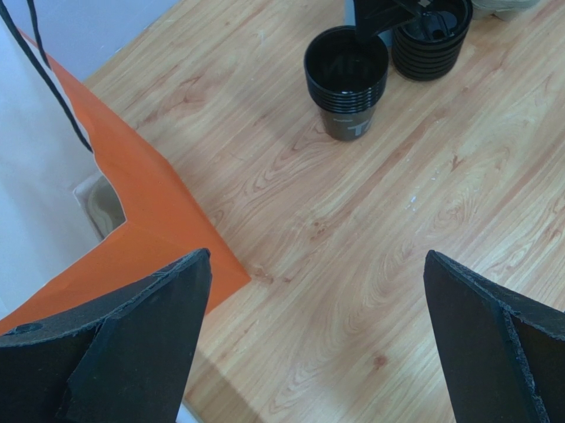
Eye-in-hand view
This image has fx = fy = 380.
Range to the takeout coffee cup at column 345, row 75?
0.47 m.
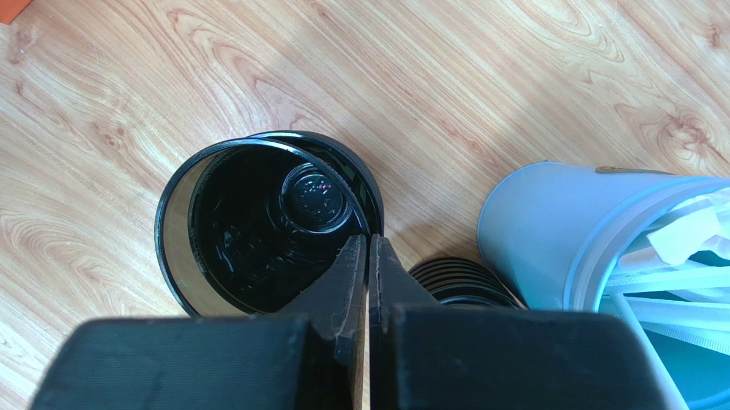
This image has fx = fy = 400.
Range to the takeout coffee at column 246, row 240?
0.21 m.
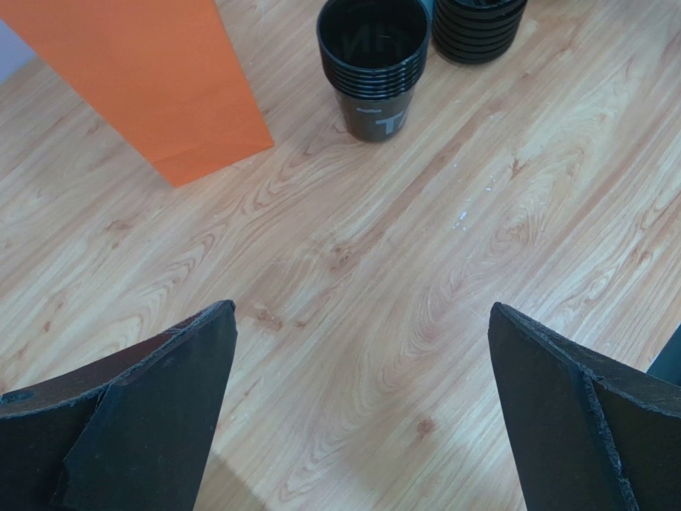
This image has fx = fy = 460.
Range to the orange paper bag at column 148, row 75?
0.34 m.
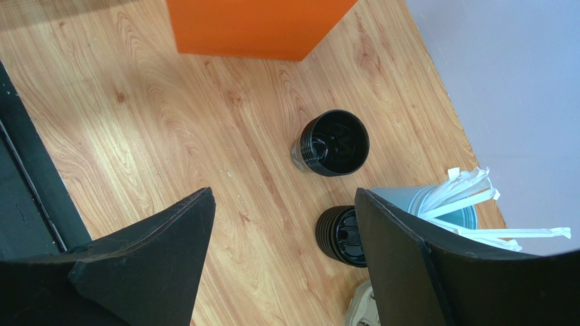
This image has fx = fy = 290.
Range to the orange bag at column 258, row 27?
0.41 m.
